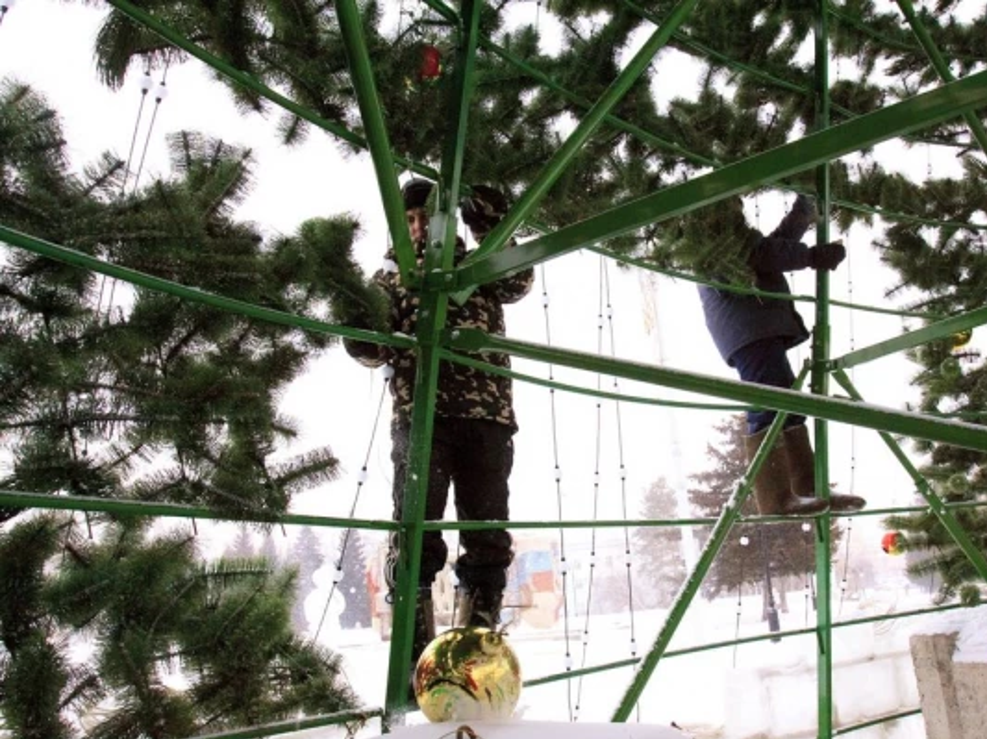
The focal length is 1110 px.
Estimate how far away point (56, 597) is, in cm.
307.1
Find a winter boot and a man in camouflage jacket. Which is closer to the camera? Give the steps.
Winter boot: pixel (421, 634), depth ≈ 353.3 cm
Man in camouflage jacket: pixel (454, 421), depth ≈ 403.6 cm
Depths: 353.3 < 403.6
Answer: winter boot
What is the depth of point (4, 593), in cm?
300.3
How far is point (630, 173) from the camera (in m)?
4.726
